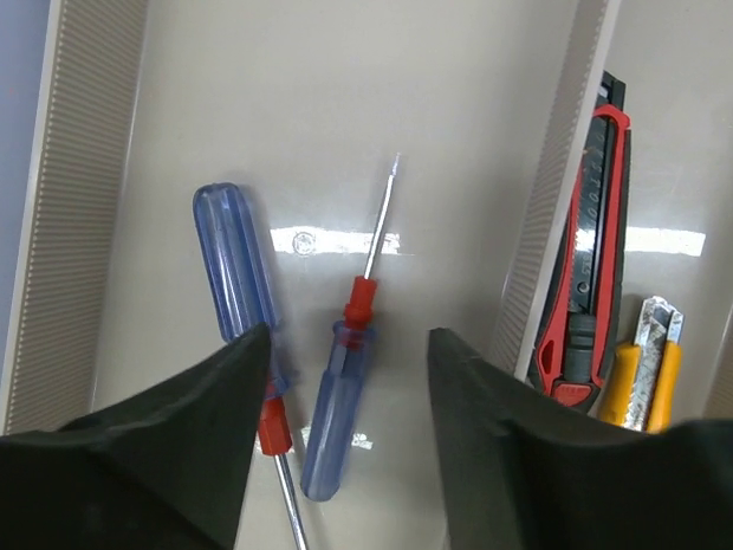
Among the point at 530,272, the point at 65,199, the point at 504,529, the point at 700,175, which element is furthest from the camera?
the point at 700,175

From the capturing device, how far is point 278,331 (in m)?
0.181

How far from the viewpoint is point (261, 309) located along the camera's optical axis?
173 millimetres

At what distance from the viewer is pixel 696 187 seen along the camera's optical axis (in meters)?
0.214

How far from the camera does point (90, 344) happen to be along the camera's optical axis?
0.188 meters

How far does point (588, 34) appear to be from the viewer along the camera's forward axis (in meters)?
0.137

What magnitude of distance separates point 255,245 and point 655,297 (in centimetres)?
18.6

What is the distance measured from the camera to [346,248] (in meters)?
0.175

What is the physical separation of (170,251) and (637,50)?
0.228 m

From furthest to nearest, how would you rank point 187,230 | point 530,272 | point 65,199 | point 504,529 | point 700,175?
point 700,175 → point 187,230 → point 65,199 → point 530,272 → point 504,529

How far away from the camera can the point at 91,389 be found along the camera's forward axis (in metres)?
0.194

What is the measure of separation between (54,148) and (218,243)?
0.201 feet

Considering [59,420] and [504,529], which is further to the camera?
[59,420]

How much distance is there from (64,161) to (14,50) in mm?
122

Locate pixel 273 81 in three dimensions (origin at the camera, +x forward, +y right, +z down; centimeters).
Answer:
(17.4, -3.5, -7.3)

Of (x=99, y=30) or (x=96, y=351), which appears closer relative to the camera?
(x=99, y=30)

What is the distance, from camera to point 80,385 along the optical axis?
18.8 cm

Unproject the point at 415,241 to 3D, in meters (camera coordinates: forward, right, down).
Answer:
(0.171, 0.018, -0.012)

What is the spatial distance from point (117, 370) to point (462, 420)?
159mm

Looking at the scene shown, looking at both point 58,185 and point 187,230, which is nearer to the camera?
point 58,185

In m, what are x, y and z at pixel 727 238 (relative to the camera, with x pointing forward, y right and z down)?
(0.213, 0.170, -0.017)

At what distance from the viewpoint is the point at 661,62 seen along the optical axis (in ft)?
0.697

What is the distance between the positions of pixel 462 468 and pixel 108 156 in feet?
0.547
